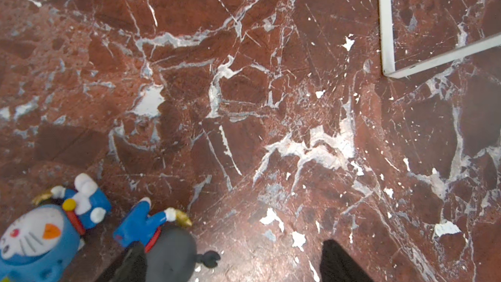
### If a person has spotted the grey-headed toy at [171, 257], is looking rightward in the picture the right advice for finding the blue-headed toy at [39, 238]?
no

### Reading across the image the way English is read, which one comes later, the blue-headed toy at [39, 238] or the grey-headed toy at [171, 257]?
the grey-headed toy

